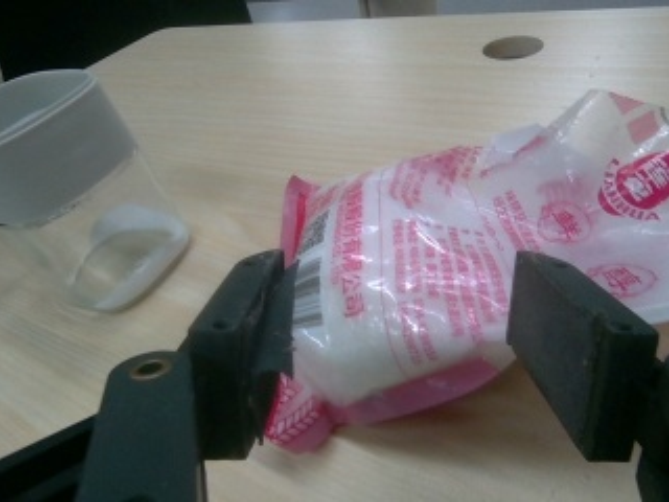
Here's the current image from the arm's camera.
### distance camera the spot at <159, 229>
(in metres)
roughly 0.259 m

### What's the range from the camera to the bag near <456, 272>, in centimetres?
roughly 15.4 cm

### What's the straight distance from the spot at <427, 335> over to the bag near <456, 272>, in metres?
roughly 0.027 m

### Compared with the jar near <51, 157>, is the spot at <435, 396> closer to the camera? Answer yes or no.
yes

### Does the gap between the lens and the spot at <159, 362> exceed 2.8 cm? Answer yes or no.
yes

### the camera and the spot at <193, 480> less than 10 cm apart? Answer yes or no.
yes

